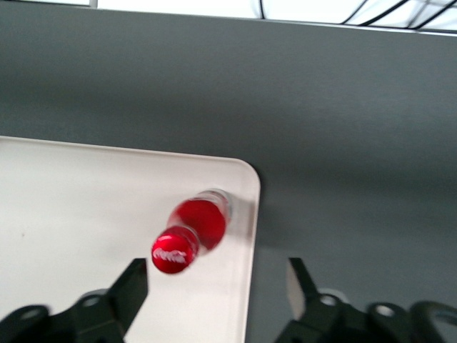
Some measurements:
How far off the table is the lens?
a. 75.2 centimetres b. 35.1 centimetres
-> b.
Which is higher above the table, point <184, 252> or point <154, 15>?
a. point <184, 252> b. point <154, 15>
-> a.
